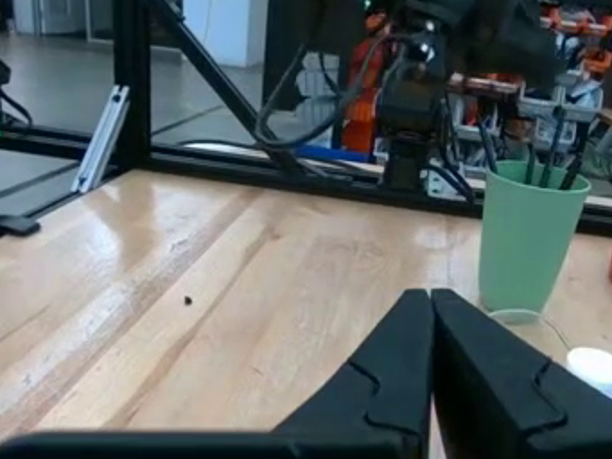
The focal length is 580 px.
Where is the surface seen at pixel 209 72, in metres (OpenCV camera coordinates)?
(-0.117, -0.193, 0.731)

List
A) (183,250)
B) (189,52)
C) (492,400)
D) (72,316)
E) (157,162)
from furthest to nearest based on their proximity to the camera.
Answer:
(157,162)
(189,52)
(183,250)
(72,316)
(492,400)

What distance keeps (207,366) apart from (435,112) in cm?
42.1

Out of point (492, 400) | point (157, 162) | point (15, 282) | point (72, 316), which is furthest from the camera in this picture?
point (157, 162)

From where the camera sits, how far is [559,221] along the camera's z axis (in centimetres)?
44.9

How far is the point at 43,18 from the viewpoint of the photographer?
16.881 ft

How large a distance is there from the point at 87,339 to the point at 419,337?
1.296 ft

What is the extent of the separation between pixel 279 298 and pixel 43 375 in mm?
184

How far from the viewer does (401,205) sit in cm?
73.6

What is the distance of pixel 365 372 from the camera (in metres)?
0.07

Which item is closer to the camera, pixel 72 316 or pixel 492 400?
pixel 492 400

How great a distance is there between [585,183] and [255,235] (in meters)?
0.33

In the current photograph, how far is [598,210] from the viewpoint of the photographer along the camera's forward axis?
737 mm

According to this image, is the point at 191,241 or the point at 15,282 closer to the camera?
the point at 15,282

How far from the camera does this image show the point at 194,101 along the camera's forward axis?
155.27 inches

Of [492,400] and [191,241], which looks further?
[191,241]

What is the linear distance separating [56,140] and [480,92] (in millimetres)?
1761

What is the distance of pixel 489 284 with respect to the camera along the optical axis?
1.631ft

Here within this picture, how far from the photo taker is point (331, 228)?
2.165ft

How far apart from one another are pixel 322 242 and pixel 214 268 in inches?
4.89

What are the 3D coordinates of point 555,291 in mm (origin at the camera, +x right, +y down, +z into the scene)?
(244, 61, 550)

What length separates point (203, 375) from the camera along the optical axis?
15.83 inches

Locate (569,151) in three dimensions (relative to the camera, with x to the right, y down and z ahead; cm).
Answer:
(101.8, -30.0, 214.6)
